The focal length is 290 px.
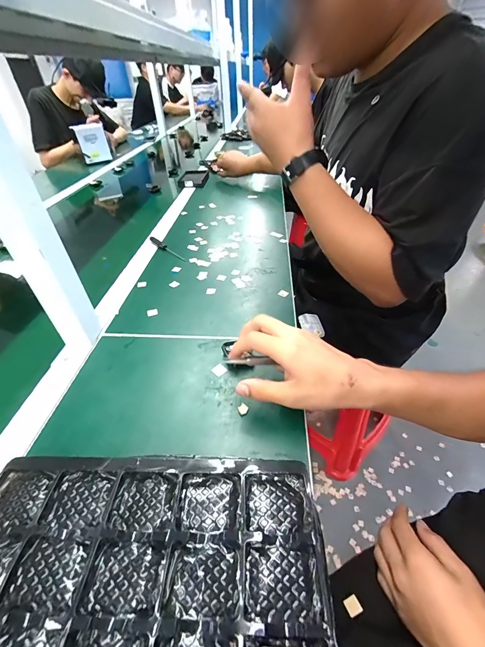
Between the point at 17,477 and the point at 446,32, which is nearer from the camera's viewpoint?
the point at 17,477

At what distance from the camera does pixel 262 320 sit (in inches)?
13.25

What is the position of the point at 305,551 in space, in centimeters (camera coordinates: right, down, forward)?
(4.8, 17.5, 22.5)

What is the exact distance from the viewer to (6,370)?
2.545ft

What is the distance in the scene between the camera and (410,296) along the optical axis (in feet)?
1.467

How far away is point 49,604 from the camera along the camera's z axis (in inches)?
8.08

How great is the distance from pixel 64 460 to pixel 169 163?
218.8 centimetres

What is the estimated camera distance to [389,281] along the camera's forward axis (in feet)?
1.422

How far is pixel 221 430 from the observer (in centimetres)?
32.4

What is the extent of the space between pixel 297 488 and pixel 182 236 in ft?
1.988

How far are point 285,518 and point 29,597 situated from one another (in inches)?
7.60

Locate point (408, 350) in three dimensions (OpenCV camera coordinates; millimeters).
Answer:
(355, 57, 625)

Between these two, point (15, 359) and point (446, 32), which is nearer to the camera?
point (446, 32)

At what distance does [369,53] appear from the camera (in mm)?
576

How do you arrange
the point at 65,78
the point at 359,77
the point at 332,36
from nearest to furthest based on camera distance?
1. the point at 359,77
2. the point at 332,36
3. the point at 65,78

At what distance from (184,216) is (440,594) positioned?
2.776 ft

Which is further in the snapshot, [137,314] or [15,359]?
[15,359]

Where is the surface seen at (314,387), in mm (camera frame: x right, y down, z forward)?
(72, 64, 293)

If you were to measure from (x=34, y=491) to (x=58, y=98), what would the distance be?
1889 mm

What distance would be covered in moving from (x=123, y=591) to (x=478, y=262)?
2503mm

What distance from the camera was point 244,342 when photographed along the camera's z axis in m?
0.316

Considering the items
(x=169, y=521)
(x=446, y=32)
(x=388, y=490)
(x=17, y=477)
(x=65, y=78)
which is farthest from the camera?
(x=65, y=78)

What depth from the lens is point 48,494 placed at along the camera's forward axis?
260mm
